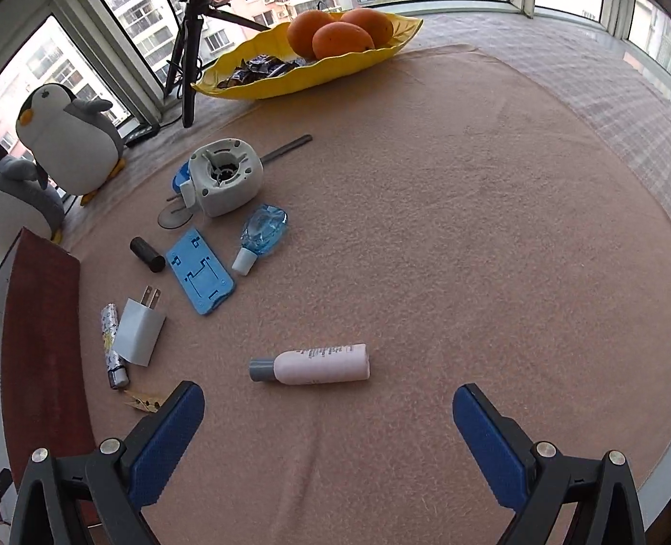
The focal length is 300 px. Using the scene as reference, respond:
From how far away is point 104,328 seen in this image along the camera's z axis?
21.1 centimetres

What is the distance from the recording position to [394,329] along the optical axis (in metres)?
0.18

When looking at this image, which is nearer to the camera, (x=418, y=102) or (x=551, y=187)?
(x=551, y=187)

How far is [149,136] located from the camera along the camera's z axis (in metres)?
0.36

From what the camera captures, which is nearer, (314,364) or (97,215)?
(314,364)

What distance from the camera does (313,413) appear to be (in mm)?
163

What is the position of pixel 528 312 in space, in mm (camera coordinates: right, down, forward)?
(126, 23, 162)

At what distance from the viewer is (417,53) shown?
1.044ft

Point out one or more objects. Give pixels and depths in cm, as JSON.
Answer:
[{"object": "peach-cloth desk", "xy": [470, 254], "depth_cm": 18.7}]

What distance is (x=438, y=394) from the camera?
0.15m

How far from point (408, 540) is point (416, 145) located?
0.30 metres

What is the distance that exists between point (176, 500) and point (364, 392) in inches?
6.62

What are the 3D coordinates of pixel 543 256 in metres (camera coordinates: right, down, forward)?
(0.151, -0.015, 0.175)

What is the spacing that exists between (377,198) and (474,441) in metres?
0.18

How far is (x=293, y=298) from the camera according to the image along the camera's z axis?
0.648 feet

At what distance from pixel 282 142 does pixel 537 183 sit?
0.24 m

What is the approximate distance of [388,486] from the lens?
5.36 inches

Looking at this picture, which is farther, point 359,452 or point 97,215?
point 97,215
